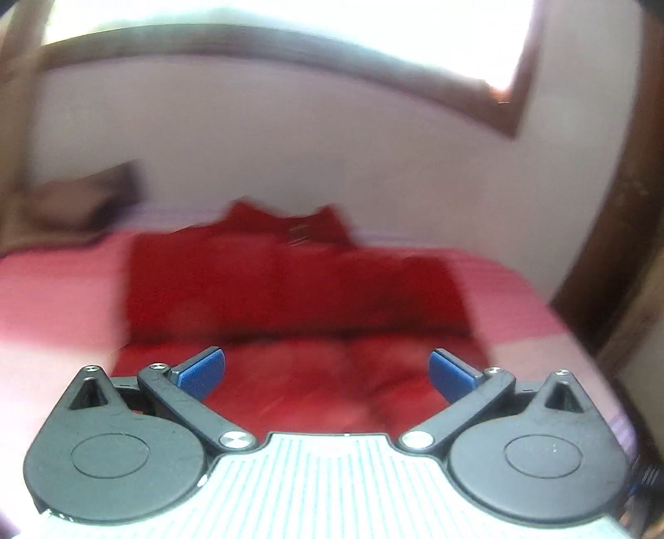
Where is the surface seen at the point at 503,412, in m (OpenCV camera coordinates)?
(0.053, 0.041, 0.078)

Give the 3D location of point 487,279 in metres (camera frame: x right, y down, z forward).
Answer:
(0.349, -0.002, 0.629)

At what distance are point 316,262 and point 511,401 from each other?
0.31 metres

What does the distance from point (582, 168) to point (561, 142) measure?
149 millimetres

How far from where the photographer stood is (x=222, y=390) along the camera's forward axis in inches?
10.44

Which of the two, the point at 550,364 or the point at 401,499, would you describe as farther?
the point at 550,364

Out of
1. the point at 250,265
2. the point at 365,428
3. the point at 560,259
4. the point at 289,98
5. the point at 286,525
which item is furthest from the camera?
the point at 560,259

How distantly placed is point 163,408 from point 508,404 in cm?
10.3

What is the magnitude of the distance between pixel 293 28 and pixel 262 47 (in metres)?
0.09

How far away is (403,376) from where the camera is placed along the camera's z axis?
0.33 metres

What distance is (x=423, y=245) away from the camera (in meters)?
0.77

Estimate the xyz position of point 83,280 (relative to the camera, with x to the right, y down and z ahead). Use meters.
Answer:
(-0.346, 0.000, 0.329)

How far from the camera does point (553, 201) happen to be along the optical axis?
74.1 centimetres

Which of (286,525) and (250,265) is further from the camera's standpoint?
(250,265)

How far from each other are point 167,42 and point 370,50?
16.21 inches

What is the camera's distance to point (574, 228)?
0.81m

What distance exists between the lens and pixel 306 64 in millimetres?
491

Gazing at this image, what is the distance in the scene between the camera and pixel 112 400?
0.07m

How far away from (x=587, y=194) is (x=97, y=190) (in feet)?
4.41

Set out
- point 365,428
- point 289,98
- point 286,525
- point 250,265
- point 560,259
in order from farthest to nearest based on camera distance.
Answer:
point 560,259 > point 289,98 > point 250,265 > point 365,428 > point 286,525

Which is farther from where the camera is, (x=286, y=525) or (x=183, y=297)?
(x=183, y=297)

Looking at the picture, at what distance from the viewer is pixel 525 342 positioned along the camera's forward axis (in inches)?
17.88

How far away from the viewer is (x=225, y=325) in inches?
13.14
